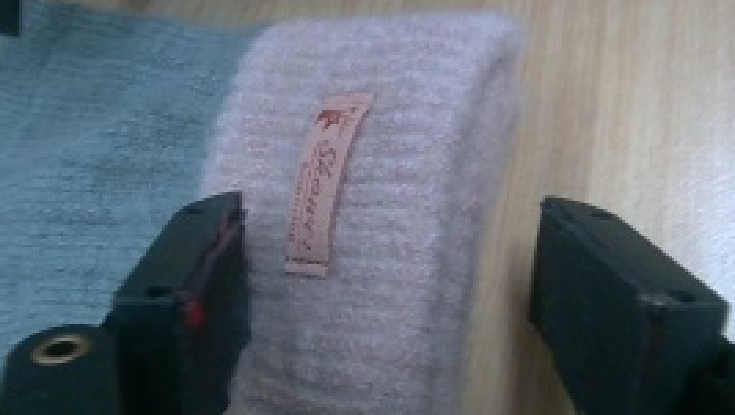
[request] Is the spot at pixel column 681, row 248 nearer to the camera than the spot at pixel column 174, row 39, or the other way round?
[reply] spot at pixel column 681, row 248
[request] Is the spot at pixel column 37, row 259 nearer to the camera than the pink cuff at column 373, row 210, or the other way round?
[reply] pink cuff at column 373, row 210
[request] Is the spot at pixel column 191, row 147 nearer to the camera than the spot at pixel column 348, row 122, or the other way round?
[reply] spot at pixel column 348, row 122
